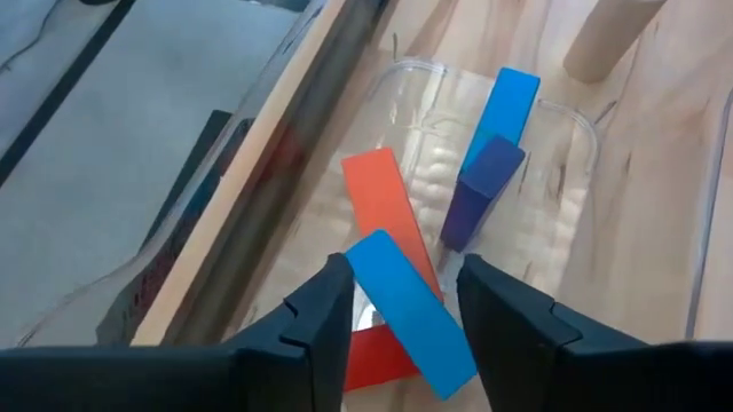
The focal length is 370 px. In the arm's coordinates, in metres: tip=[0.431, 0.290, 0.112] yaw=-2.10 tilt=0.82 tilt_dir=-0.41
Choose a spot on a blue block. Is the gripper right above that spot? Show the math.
Blue block: at (420, 322)
Going straight down, the gripper lands at: (410, 313)
Offset right in the picture ≈ 0.004 m
Offset up in the picture ≈ -0.003 m
Picture right, in the arm's axes = (cos(yaw), sin(yaw)) = (cos(-2.10), sin(-2.10)) = (-0.505, -0.863)
Picture up, in the arm's axes = (-sin(yaw), cos(yaw)) = (0.863, -0.505)
Move = offset right × picture right + offset up × picture up = 0.004 × (-0.505, -0.863) + (-0.003) × (0.863, -0.505) = (-0.005, -0.002) m
Target = tip + move = (0.431, 0.290) + (-0.005, -0.002) = (0.426, 0.288) m
Distance to move = √((-0.005)² + (-0.002)²) = 0.005 m
Lined up (within 0.02 m)? 0.005 < 0.02, so yes
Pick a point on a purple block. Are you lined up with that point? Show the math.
Purple block: at (485, 177)
Going straight down, the gripper lands at: (410, 313)
Offset right in the picture ≈ 0.030 m
Offset up in the picture ≈ 0.040 m
Picture right, in the arm's axes = (cos(yaw), sin(yaw)) = (cos(-2.10), sin(-2.10)) = (-0.505, -0.863)
Picture up, in the arm's axes = (-sin(yaw), cos(yaw)) = (0.863, -0.505)
Move = offset right × picture right + offset up × picture up = 0.030 × (-0.505, -0.863) + 0.040 × (0.863, -0.505) = (0.019, -0.046) m
Target = tip + move = (0.431, 0.290) + (0.019, -0.046) = (0.450, 0.244) m
Distance to move = √(0.019² + (-0.046)²) = 0.050 m
Lined up (within 0.02 m)? 0.050 ≥ 0.02, so no
